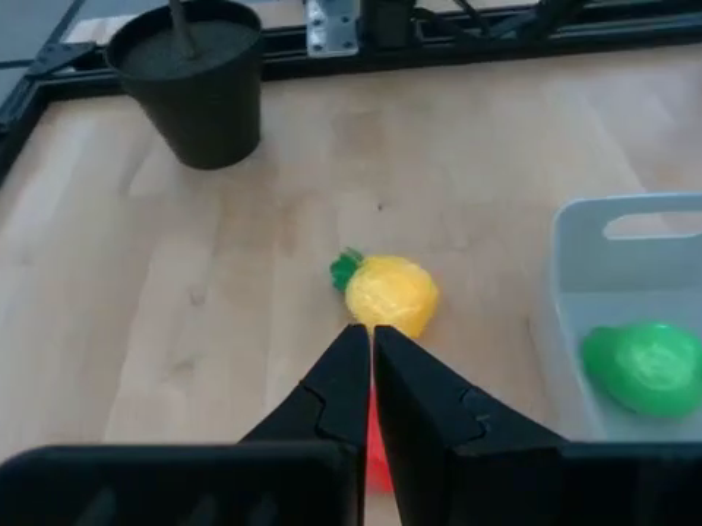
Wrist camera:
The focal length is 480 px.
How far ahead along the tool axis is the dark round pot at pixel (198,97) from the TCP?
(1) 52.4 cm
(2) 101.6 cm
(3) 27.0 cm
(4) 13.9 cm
3
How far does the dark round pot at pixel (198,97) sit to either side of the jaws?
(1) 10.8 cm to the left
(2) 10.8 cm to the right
1
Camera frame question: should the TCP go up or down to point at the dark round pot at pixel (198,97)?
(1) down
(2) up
2
